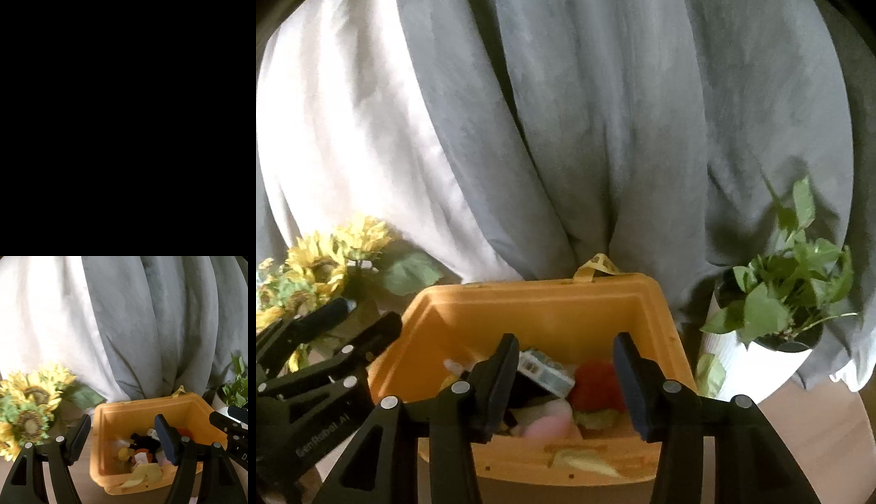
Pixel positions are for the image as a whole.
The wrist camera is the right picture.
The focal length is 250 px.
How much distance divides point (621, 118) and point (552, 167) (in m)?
0.11

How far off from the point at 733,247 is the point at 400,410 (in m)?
0.40

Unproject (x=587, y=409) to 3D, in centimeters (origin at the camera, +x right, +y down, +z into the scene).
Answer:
(2.3, 16.5, 22.9)

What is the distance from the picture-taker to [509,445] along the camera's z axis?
0.12 meters

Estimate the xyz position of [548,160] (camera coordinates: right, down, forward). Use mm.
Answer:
(-18, -98, 257)

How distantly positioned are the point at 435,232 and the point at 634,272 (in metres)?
0.27

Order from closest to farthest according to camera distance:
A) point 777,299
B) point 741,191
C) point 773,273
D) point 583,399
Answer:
point 777,299 → point 773,273 → point 583,399 → point 741,191

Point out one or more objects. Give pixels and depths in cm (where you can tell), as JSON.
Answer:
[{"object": "potted green plant", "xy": [786, 293]}, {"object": "small printed box", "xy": [547, 371], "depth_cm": 25.5}, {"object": "orange plastic bin", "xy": [545, 310], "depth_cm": 28.3}, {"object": "wooden table", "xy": [814, 433]}, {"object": "red plush", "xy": [596, 383], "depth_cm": 24.6}]

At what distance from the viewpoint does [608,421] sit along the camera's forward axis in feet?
0.73

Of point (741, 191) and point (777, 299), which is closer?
point (777, 299)

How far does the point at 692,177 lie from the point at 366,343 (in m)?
0.28

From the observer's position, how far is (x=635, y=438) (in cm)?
12.1

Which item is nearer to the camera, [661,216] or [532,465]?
[532,465]

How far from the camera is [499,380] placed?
8.0 cm

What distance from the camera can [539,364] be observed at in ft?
0.85

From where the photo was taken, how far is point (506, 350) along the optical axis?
3.76 inches

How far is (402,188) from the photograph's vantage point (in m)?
0.27

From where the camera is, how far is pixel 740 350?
0.552ft
